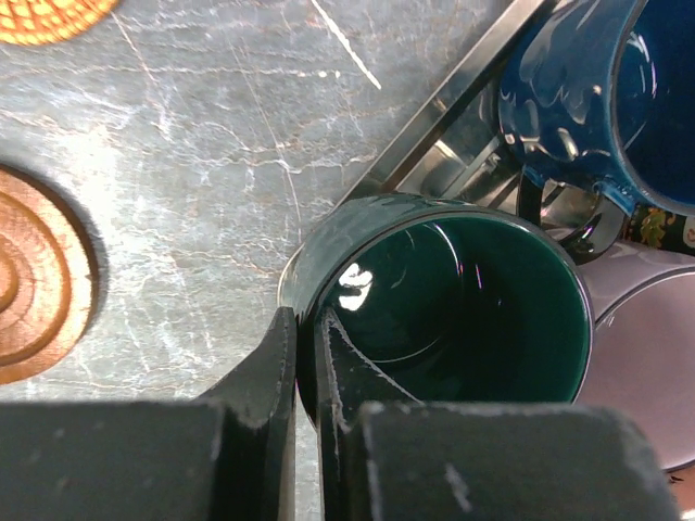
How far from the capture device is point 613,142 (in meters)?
0.158

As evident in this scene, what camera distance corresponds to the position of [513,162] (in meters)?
0.243

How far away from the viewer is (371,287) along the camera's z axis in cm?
19.8

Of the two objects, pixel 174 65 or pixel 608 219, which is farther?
pixel 174 65

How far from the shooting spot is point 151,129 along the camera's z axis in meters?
0.210

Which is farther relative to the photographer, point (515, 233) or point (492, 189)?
point (492, 189)

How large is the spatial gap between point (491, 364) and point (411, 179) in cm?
10.1

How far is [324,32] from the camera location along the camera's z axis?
0.212 m

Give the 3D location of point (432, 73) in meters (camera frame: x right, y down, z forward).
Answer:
(0.040, -0.089, 0.226)

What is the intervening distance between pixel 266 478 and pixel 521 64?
210 mm

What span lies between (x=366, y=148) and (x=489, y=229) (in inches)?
3.75

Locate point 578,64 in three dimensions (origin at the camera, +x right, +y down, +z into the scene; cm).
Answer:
(7.9, -6.8, 16.7)

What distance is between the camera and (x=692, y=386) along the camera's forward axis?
19.6 cm

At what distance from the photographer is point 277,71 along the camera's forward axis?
0.699ft

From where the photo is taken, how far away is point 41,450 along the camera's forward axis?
30 millimetres

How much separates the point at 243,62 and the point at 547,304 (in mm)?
162

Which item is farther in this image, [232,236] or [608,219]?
[232,236]
